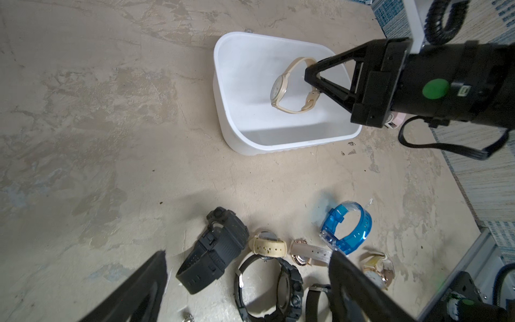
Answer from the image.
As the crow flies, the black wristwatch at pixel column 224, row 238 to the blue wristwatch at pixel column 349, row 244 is 17.9 cm.
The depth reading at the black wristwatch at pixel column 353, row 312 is 7.7 cm.
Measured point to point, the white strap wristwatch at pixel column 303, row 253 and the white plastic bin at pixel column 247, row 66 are 27.5 cm apart.
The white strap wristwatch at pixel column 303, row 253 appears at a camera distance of 22.7 cm.
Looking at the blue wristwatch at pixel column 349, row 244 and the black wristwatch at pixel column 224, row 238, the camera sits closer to the black wristwatch.
